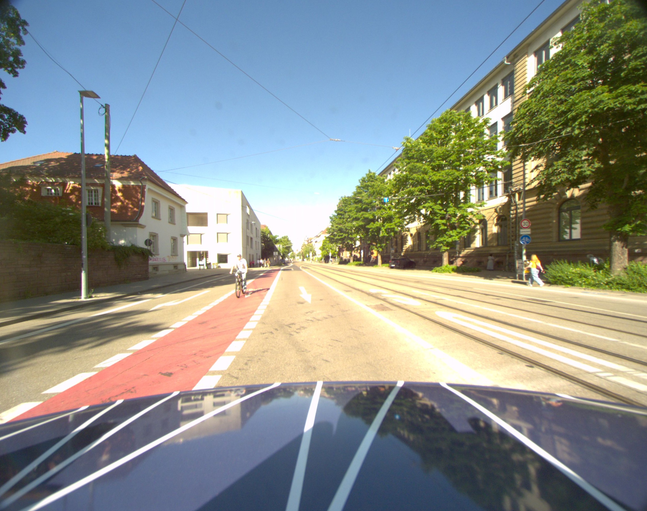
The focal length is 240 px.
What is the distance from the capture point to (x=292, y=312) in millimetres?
7394

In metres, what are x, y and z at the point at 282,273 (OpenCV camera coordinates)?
(-4.53, 2.03, 26.58)

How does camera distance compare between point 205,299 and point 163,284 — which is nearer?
point 205,299

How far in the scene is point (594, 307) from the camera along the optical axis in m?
7.66

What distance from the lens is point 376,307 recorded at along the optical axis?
26.0 ft

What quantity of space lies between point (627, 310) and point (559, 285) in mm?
5903

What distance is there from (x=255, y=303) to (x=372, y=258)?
181 feet

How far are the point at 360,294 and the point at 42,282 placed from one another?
1405 centimetres

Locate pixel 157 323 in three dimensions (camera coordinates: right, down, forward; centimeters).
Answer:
(-467, 191, 662)

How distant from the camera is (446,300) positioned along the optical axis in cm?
894

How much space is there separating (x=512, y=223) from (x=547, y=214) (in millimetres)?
3006

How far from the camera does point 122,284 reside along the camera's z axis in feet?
50.4

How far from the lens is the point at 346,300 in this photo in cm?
931

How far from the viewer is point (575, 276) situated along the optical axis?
11.7m

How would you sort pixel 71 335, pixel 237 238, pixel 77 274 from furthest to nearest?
pixel 237 238 → pixel 77 274 → pixel 71 335

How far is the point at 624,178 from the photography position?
1043cm

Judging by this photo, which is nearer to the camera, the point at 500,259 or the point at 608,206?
the point at 608,206

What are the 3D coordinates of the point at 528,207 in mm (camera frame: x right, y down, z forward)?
(17142, -3975, 20400)

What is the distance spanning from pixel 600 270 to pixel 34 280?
84.4 ft

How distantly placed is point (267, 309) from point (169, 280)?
48.3 feet

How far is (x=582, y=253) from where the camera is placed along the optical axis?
1646 cm

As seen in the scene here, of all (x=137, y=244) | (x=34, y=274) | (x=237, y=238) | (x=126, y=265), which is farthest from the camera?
(x=237, y=238)

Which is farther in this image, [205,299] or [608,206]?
[608,206]
